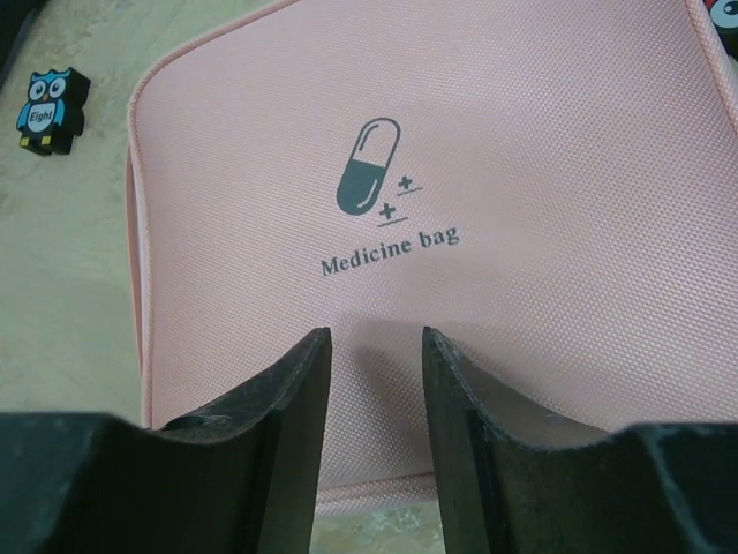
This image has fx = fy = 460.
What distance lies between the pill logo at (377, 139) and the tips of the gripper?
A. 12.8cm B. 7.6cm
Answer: B
